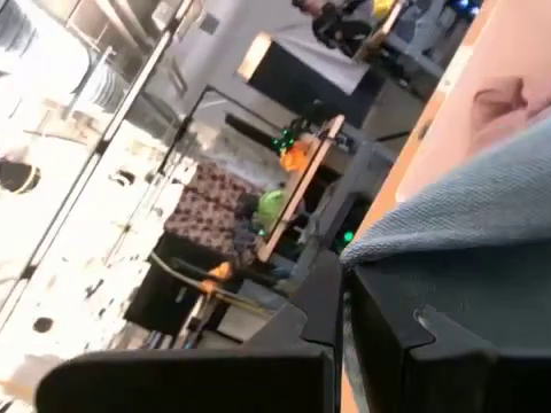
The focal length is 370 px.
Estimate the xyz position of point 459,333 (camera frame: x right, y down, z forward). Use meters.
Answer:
(0.031, 0.022, 0.060)

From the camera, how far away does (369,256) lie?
9.8 centimetres

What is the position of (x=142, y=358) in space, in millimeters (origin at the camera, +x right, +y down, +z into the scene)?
(-13, 15, 37)

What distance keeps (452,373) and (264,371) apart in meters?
0.023

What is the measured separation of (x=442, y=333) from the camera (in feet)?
0.197

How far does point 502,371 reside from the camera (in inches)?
1.30

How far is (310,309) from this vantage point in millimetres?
71

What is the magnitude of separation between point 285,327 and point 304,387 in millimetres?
29

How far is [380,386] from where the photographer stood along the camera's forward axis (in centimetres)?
7.1

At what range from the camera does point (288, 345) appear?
59mm

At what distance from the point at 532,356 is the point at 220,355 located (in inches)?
1.16

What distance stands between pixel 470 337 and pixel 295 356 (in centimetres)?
3.9

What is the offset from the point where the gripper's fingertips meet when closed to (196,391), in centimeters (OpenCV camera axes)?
(-2.8, -0.2, -7.1)

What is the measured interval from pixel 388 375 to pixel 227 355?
4.3cm

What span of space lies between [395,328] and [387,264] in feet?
0.141

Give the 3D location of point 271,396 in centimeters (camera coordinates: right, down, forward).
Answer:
(0.0, 1.9, 3.6)

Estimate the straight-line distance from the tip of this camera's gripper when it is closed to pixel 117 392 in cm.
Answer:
7.9

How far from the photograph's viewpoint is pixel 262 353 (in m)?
0.036

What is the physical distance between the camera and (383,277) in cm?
8.8

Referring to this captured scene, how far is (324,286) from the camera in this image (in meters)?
0.083
